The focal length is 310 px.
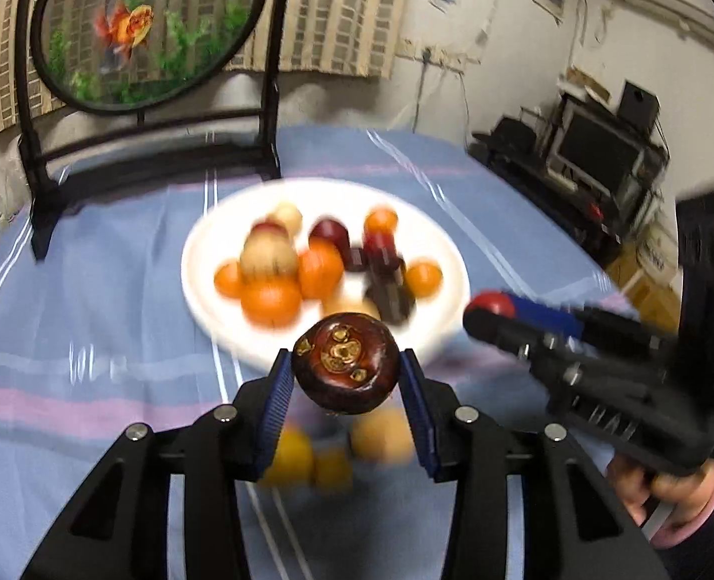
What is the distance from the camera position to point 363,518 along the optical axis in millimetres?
149

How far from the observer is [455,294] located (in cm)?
26.1

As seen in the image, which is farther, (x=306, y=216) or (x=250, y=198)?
(x=306, y=216)

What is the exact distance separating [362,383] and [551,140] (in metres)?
1.650

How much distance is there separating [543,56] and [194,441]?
5.839ft

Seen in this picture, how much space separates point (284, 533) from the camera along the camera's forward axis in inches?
5.25

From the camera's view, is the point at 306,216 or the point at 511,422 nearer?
the point at 511,422

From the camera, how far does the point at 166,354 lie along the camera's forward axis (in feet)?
0.637

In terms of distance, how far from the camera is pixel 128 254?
24.7 centimetres

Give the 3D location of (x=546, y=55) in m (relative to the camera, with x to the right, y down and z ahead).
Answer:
(0.971, -1.151, 0.967)

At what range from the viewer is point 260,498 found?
0.146 meters

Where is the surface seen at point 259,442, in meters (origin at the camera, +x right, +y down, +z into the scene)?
(-0.025, 0.040, 0.070)

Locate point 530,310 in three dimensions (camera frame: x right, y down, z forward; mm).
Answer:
(101, 13, 158)

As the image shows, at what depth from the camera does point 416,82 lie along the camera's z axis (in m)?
0.966

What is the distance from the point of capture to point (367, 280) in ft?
0.849

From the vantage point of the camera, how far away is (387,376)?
11.0 cm

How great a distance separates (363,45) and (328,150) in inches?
22.94

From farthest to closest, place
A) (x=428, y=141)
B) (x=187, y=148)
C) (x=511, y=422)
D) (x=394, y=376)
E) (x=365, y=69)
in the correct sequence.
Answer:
(x=365, y=69), (x=428, y=141), (x=187, y=148), (x=511, y=422), (x=394, y=376)

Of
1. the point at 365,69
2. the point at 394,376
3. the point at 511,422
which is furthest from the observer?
the point at 365,69

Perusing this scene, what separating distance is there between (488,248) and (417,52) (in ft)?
3.214

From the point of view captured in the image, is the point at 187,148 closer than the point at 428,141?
Yes

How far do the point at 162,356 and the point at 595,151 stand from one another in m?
1.636

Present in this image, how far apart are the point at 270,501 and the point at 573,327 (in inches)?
7.96
